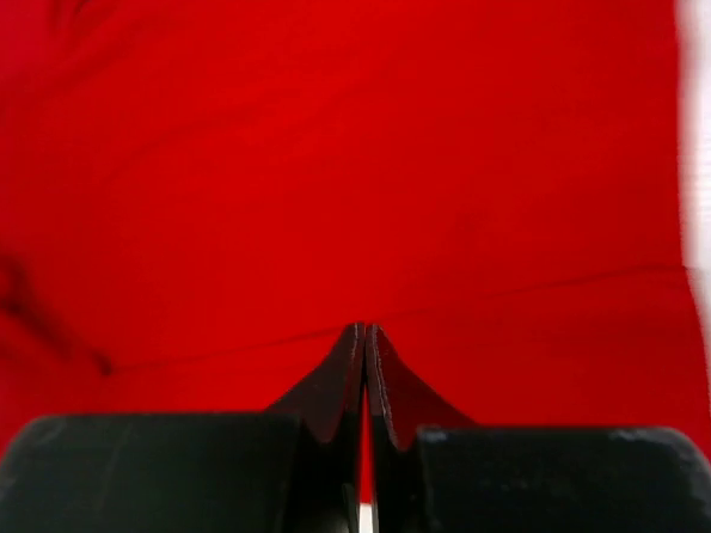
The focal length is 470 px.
Give me the depth of the point at (590,441).
(A) 19 mm
(B) 32 mm
-> B
Give me the depth of the point at (356,81).
(A) 124 mm
(B) 263 mm
(C) 558 mm
-> B
Give me the depth of the point at (225,100).
(A) 212 mm
(B) 302 mm
-> B
Give me the depth of the point at (405,8).
(A) 518 mm
(B) 250 mm
(C) 120 mm
(D) 1074 mm
-> B
Give me the depth of the point at (698,54).
(A) 339 mm
(B) 198 mm
-> B
Give me the depth of the point at (344,203).
(A) 271 mm
(B) 761 mm
(C) 454 mm
(D) 162 mm
-> A
From this vantage point, how far off is the point at (680,304)?
(A) 102 mm
(B) 204 mm
-> B
